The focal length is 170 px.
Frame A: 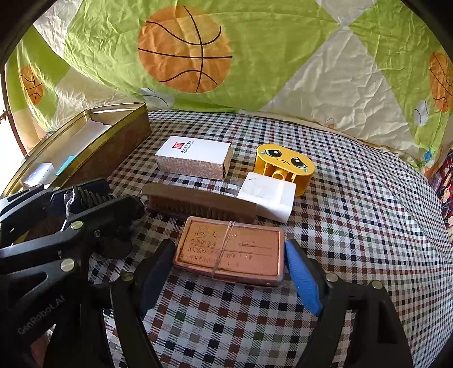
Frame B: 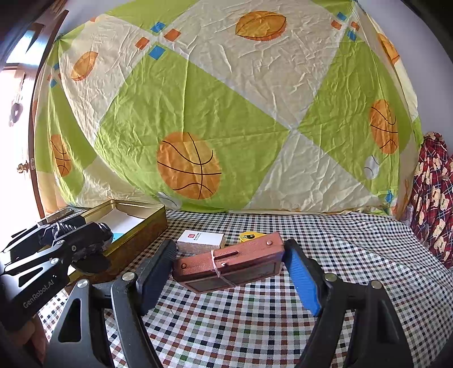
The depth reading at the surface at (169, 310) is 0.170 meters.
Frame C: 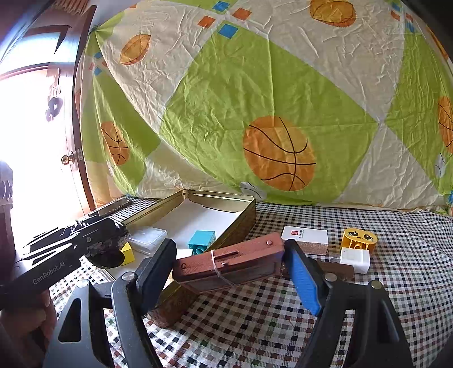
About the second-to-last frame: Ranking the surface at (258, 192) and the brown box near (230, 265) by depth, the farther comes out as the surface at (258, 192).
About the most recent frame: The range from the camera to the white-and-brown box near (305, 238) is 0.245 meters.
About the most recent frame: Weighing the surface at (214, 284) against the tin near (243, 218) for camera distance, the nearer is the surface at (214, 284).
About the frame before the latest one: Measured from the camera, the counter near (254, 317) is 0.163 meters away.
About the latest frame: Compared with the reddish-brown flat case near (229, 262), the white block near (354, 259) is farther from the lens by 0.084 meters.
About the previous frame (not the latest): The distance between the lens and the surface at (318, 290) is 0.062 meters.
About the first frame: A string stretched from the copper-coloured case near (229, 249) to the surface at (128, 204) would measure 0.074 meters.
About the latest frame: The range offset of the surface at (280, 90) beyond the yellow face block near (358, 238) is 0.086 meters.
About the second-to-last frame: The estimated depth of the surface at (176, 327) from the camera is 0.147 meters.
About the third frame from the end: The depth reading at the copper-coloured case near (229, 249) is 0.110 meters.
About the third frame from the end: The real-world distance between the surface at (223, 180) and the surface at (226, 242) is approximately 0.085 meters.
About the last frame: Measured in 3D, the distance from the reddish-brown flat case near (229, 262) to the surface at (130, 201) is 0.527 meters.
